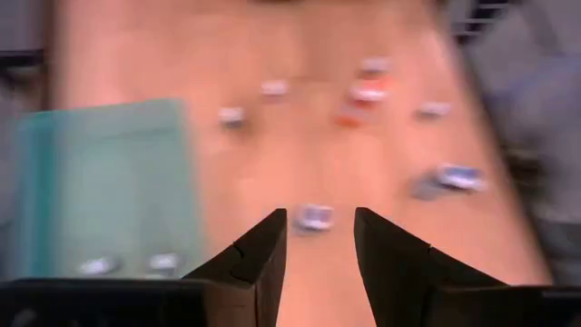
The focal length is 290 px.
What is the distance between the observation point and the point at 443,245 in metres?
0.465

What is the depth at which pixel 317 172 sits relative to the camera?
466 mm

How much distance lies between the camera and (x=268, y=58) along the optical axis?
519 millimetres

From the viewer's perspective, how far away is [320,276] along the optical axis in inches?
16.36

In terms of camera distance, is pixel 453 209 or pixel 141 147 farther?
pixel 453 209

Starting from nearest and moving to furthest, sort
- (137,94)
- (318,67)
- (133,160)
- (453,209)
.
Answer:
(133,160) < (137,94) < (453,209) < (318,67)

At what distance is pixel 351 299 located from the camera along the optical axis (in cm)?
41.3

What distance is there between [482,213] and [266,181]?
372 millimetres

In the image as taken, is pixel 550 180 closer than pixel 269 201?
No

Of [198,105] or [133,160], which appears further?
[198,105]

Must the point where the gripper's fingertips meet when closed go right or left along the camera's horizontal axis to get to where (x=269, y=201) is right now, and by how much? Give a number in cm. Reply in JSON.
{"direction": "left", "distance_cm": 4.6}

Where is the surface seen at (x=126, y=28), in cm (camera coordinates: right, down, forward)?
(-27.8, -23.0, 48.6)

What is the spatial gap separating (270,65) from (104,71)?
26.2 centimetres

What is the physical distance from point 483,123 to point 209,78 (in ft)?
1.693

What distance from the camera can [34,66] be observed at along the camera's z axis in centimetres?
41.6

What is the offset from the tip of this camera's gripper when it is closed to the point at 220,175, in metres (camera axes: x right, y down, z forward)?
(-0.118, -0.005, 0.327)

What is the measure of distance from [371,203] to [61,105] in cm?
48.8

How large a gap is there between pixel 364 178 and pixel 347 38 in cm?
28.2

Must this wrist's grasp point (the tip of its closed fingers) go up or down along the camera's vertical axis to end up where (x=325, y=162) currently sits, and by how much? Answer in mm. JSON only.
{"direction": "up", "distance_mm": 26}

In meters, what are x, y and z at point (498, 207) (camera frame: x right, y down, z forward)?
(0.358, 0.072, 0.507)

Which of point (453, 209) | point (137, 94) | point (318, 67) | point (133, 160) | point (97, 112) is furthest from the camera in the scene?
point (318, 67)

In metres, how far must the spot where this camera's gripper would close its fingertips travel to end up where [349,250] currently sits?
0.350

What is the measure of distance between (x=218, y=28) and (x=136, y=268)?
40.9 centimetres

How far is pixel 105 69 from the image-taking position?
45.6 centimetres

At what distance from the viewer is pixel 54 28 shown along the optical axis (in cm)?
45.8

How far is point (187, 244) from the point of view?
397 millimetres

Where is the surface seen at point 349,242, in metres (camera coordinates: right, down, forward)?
(0.084, 0.115, 0.439)
